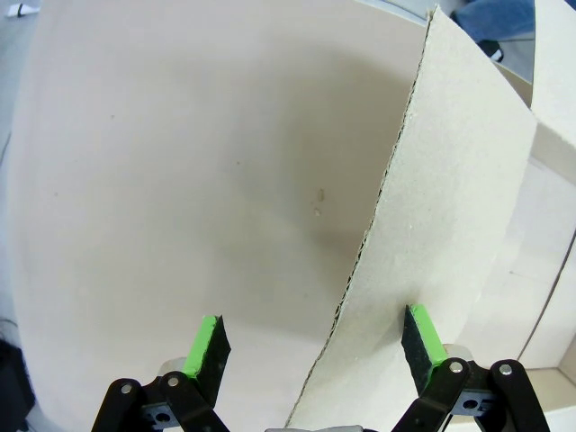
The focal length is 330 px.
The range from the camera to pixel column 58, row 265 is 274 millimetres.
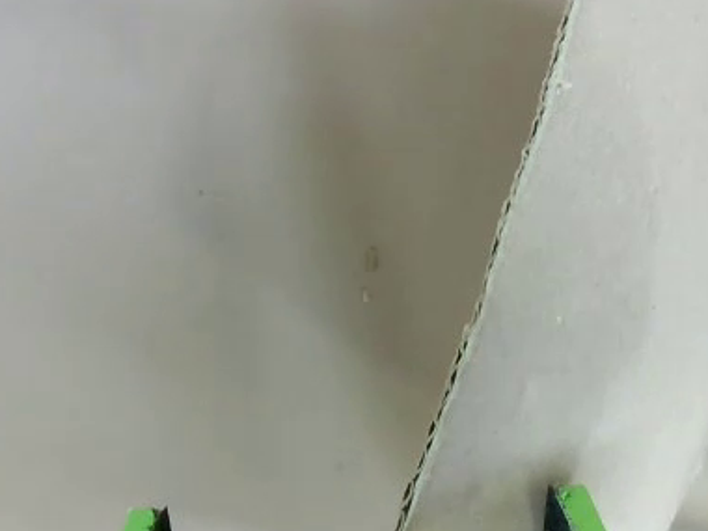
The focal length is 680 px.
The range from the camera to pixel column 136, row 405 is 269 millimetres.
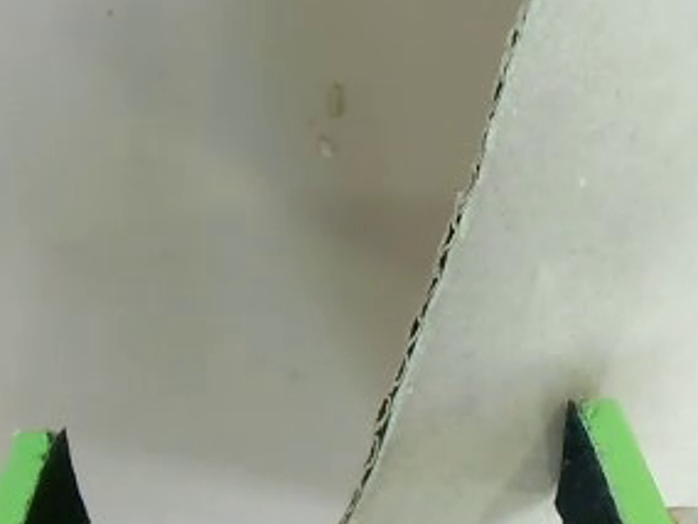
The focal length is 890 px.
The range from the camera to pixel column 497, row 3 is 263 millimetres.
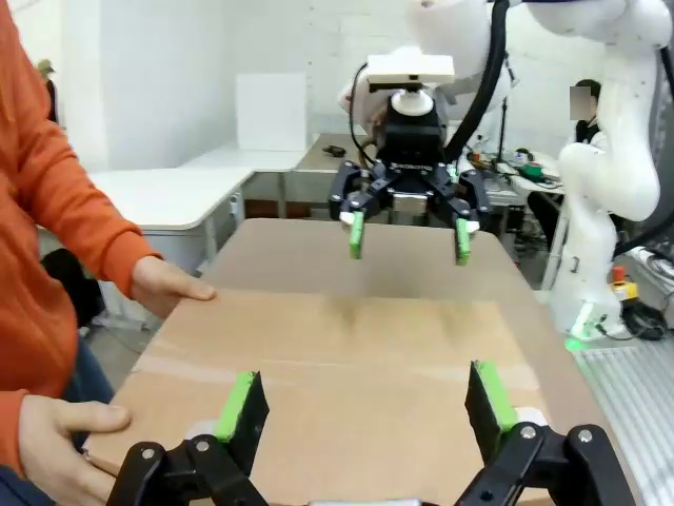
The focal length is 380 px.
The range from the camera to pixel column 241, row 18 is 2644 millimetres.
